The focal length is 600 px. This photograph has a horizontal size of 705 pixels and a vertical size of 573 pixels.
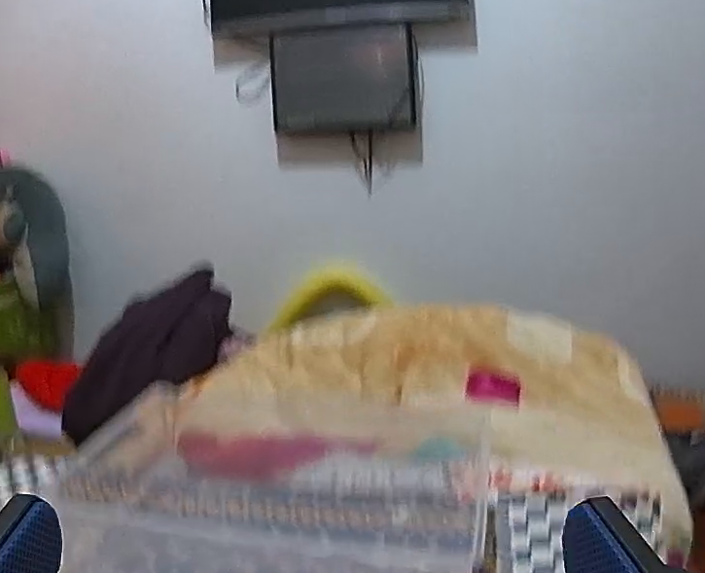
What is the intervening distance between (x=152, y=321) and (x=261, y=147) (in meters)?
0.799

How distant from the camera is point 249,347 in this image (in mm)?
1081

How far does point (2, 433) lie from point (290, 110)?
1.108 meters

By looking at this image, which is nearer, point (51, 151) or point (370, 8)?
point (370, 8)

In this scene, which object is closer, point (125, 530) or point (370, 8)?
point (125, 530)

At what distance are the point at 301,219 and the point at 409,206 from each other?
1.041 feet

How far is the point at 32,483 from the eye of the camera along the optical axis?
44.9cm

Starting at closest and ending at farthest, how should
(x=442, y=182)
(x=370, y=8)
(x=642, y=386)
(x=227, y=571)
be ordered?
1. (x=227, y=571)
2. (x=642, y=386)
3. (x=370, y=8)
4. (x=442, y=182)

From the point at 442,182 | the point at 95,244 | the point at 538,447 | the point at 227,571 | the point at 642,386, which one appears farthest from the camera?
the point at 95,244

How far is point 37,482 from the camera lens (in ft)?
1.485

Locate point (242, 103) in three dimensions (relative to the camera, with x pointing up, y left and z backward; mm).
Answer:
(545, 317, -1706)

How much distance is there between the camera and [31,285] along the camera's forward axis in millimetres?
1689

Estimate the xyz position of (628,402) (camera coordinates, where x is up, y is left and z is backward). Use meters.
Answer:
(-0.169, -0.427, -0.844)

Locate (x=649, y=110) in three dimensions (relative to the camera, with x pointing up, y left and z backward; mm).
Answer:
(520, -860, -1542)

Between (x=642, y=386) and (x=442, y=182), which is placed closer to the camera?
(x=642, y=386)

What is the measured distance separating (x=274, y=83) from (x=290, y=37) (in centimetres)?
13.9

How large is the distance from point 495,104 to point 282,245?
74.6cm

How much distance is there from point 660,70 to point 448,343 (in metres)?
1.187

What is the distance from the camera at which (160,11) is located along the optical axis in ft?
5.480

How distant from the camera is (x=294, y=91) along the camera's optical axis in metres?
1.606

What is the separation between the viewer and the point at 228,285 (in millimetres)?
1835

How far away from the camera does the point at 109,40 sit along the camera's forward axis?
1.709 m

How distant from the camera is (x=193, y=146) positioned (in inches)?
68.96
